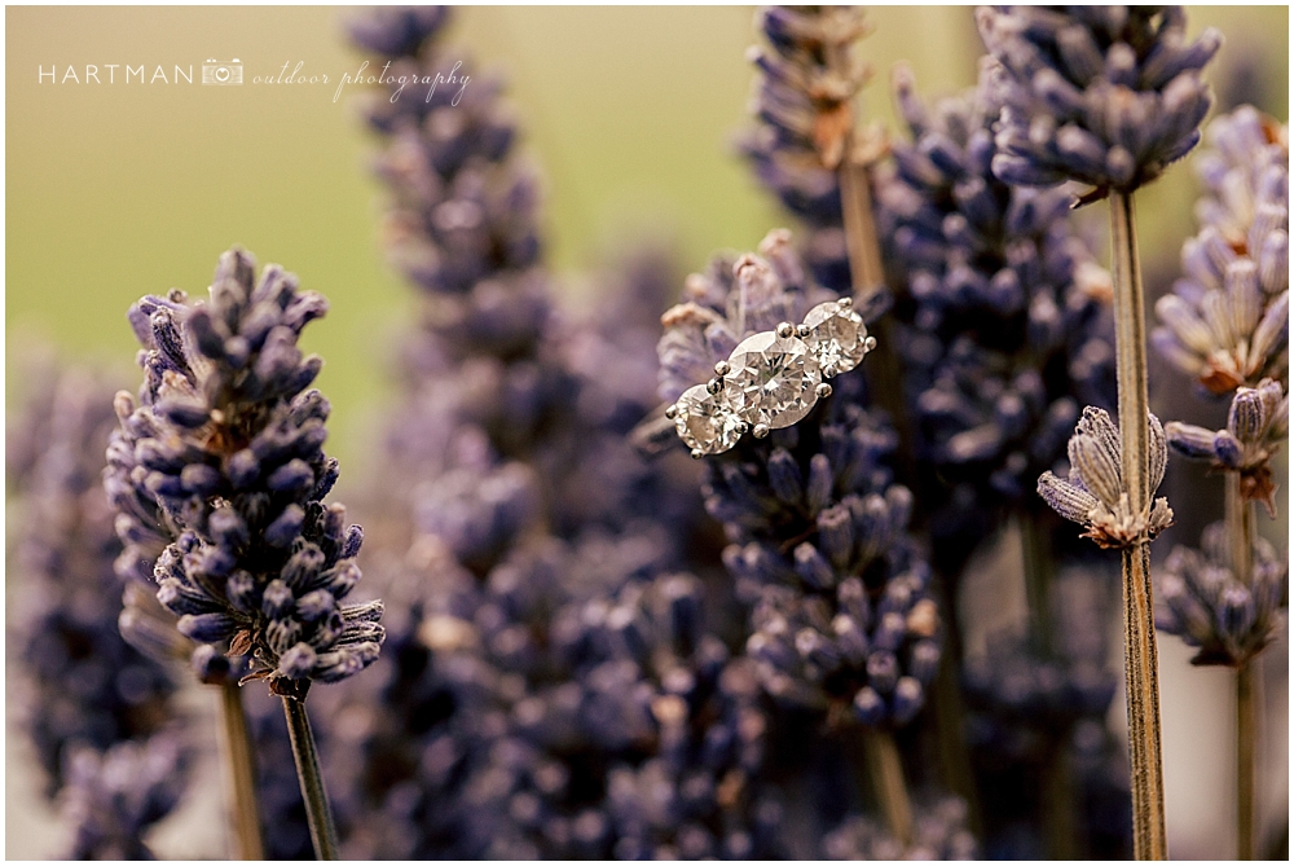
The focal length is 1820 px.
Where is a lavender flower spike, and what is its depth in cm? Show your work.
Pixel: (247, 479)
Edges: (220, 258), (298, 693)
Size in the image = √((298 - 220)² + (693 - 258)²) = 442 px
Actual size ≈ 2.8 cm
Depth = focal length × actual size / size in the image = 1820 × 2.8 / 442 = 11.5 cm
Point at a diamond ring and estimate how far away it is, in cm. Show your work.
Pixel: (771, 378)
Edges: (681, 438), (862, 319)
Size in the image = √((862 - 681)² + (438 - 319)²) = 217 px
Actual size ≈ 1.5 cm
Depth = focal length × actual size / size in the image = 1820 × 1.5 / 217 = 12.6 cm
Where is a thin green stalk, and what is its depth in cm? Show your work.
Pixel: (311, 779)
Edges: (287, 695), (329, 858)
Size in the image = √((329 - 287)² + (858 - 695)²) = 168 px
Actual size ≈ 1.1 cm
Depth = focal length × actual size / size in the image = 1820 × 1.1 / 168 = 11.9 cm
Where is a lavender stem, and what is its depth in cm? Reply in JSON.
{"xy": [889, 782], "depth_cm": 13.6}
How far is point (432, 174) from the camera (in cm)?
16.9
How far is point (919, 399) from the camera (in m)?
0.139
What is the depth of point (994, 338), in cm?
13.5
